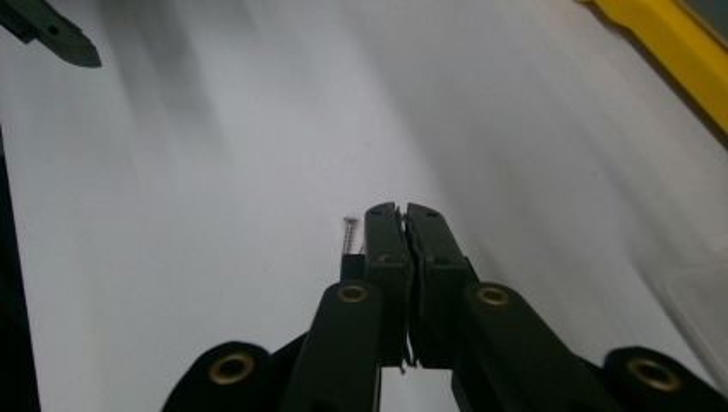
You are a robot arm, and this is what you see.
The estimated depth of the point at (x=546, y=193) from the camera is 168 mm.
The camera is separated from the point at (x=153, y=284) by 167 mm.
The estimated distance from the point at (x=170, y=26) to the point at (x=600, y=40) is 236 mm.
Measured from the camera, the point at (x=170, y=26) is 215 mm away.
